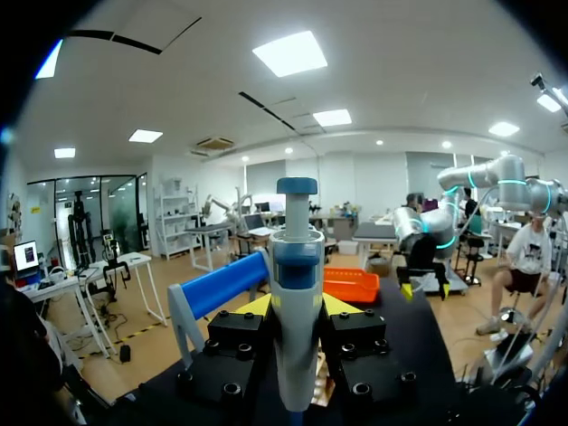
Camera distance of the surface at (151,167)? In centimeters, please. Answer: 394.8 cm
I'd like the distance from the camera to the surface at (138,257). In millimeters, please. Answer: 1432 mm
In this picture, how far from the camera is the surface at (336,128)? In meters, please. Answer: 3.677 m
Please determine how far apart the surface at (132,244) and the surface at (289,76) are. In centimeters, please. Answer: 577.5 cm
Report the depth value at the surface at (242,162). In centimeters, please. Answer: 595.3 cm
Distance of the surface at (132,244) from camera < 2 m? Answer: no
